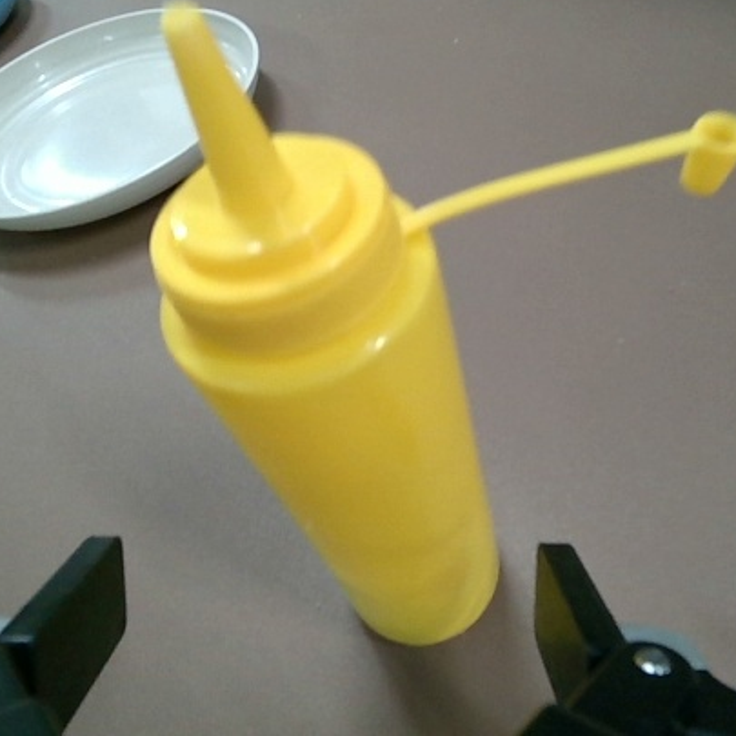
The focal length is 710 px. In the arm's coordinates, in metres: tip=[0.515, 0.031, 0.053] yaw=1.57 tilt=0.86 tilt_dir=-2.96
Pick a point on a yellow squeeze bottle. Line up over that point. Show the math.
Yellow squeeze bottle: pixel (308, 313)
Where the gripper would land: (336, 558)
Error right in the picture ≈ 0.018 m (measured in the arm's xy plane; from this camera angle, the point appears left of the landing spot)
Error up in the picture ≈ 0.001 m
Picture right, in the arm's axes = (cos(yaw), sin(yaw)) = (cos(1.57), sin(1.57)) = (0.001, 1.000)
Picture up, in the arm's axes = (-sin(yaw), cos(yaw)) = (-1.000, 0.001)
Move = error right × picture right + error up × picture up = 0.018 × (0.001, 1.000) + 0.001 × (-1.000, 0.001) = (-0.001, 0.018) m
New position = tip + move = (0.515, 0.031) + (-0.001, 0.018) = (0.514, 0.049) m
Length of the move = √((-0.001)² + 0.018²) = 0.018 m
Already lined up (within 0.02 m)? 0.018 < 0.02, so yes
